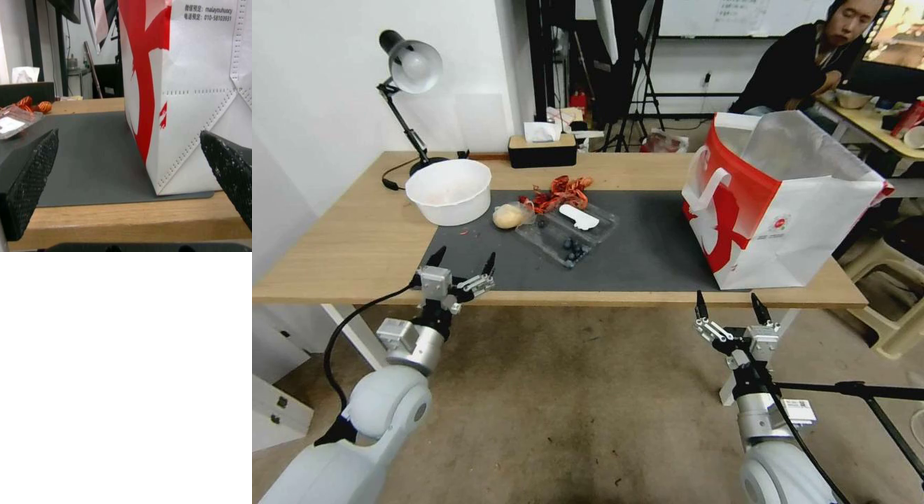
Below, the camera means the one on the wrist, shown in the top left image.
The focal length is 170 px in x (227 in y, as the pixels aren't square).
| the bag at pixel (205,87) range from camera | 7.5 inches |
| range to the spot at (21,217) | 3.0 inches |
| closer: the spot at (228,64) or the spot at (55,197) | The spot at (228,64) |
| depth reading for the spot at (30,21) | 33.1 inches |
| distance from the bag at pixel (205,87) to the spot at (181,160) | 2.6 inches |
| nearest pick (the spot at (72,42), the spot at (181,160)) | The spot at (181,160) |
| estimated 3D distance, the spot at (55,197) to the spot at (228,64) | 9.4 inches |
